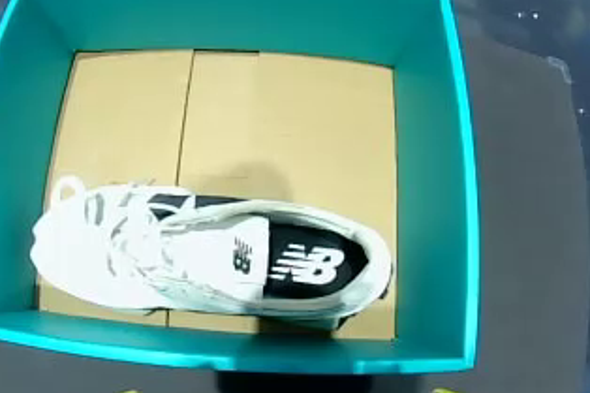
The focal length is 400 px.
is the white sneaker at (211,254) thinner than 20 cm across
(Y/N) Y
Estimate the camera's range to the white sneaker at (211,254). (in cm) Roughly 26.3 cm from the viewpoint.
